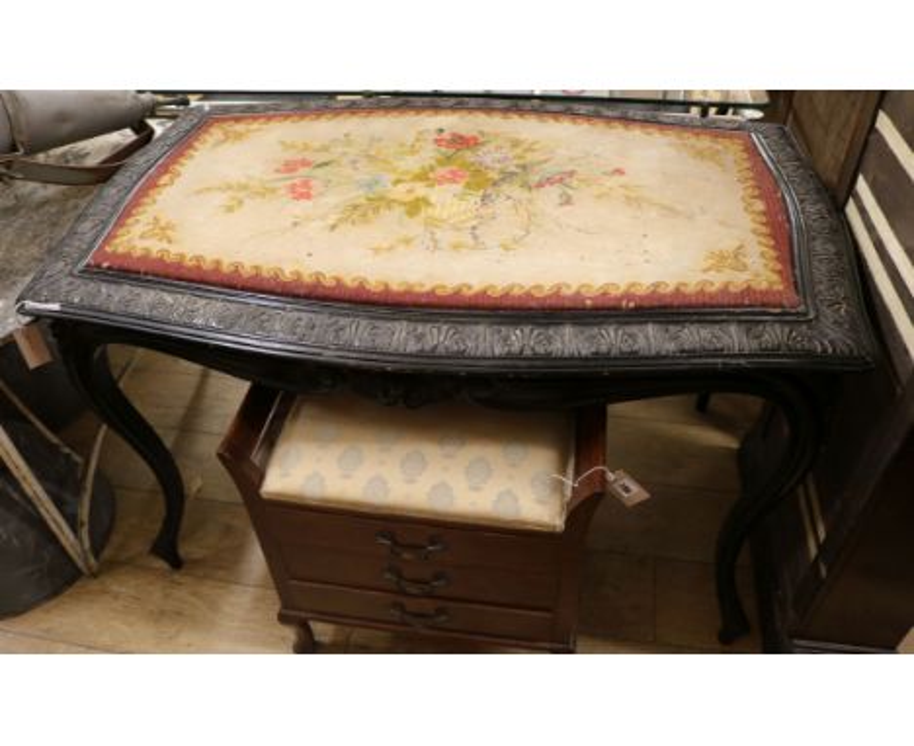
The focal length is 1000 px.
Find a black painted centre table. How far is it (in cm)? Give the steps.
Location: (471, 268)
Edges: (55, 250), (858, 291)
Span in the image = √((858 − 55)² + (291 − 250)²) = 804 px
Real span ≈ 111.1 cm
Depth = focal length × real span ÷ span in the image = 1000 × 111.1 ÷ 804 = 138.2 cm
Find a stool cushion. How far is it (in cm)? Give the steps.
Location: (426, 461)
Edges: (274, 450), (571, 473)
Span in the image = √((571 − 274)² + (473 − 450)²) = 298 px
Real span ≈ 42.0 cm
Depth = focal length × real span ÷ span in the image = 1000 × 42.0 ÷ 298 = 140.9 cm
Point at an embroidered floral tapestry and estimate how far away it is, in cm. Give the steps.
Location: (463, 209)
Edges: (129, 204), (786, 221)
Span in the image = √((786 − 129)² + (221 − 204)²) = 657 px
Real span ≈ 94.8 cm
Depth = focal length × real span ÷ span in the image = 1000 × 94.8 ÷ 657 = 144.3 cm
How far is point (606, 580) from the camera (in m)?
1.808
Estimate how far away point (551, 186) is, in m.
1.488
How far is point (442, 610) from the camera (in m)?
1.551
